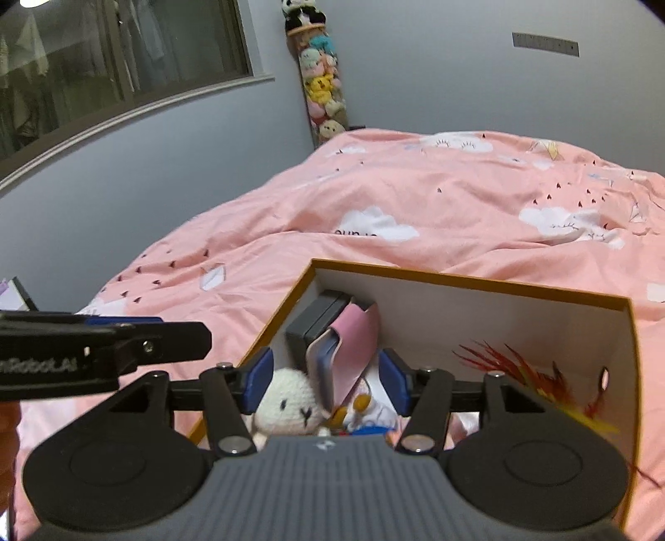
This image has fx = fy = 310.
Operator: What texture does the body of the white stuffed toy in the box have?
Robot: A knitted or crocheted texture
Operator: Tell me the distance between the pink case at (358, 333) and the white crocheted bunny at (291, 406). In cm, please.
Robot: 9.0
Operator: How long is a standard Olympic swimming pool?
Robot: An Olympic swimming pool is 50 metres long.
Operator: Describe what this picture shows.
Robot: A black gripper with blue-tipped fingers reaches toward an open box of toys and small items on a bed with pink bedding, in a room with grey walls.
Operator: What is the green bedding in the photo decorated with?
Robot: The bedding is pink, with white clouds
